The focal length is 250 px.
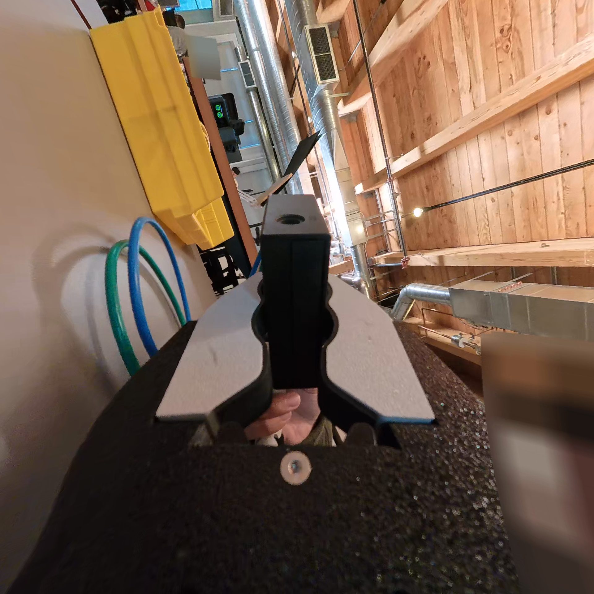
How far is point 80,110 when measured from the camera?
9.01 inches

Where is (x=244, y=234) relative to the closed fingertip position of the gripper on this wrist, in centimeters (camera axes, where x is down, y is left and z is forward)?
(-17.3, 15.4, 59.0)

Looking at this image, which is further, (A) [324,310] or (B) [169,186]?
(B) [169,186]

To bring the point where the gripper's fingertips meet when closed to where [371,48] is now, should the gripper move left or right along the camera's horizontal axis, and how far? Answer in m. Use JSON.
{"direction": "right", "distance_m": 1.004}

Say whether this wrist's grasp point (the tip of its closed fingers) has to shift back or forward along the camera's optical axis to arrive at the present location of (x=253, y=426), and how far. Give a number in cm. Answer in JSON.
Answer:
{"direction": "forward", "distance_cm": 6.1}

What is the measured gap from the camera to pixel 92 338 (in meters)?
0.138

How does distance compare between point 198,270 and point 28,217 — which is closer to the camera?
point 28,217

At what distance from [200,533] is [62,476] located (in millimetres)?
94

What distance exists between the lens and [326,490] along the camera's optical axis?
46mm

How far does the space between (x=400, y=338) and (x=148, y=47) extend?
50.9 cm

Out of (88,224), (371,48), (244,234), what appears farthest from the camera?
(371,48)

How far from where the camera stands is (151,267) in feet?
0.881

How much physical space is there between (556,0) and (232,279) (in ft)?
9.608

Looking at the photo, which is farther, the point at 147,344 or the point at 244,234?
the point at 244,234

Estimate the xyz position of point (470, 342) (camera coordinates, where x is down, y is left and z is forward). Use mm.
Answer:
(444, -1698, 2441)

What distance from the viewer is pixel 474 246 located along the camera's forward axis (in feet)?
9.388

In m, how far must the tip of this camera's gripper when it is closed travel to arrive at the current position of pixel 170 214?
0.303

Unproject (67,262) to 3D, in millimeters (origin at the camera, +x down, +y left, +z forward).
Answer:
(-19, 128, 139)

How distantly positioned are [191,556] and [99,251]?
19.9cm

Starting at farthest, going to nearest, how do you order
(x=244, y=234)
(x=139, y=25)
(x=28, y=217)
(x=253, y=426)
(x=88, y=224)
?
(x=244, y=234) > (x=139, y=25) > (x=253, y=426) > (x=88, y=224) > (x=28, y=217)

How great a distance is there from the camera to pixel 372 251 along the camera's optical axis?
4.617 meters

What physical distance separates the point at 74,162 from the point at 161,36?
314mm

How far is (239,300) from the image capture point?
4.07 inches

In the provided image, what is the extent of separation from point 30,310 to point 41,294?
0.039 feet

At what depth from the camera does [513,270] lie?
8.346 feet

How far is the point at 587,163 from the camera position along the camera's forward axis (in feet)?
5.912

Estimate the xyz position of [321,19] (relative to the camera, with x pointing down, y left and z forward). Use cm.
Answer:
(-409.4, -36.3, 368.3)
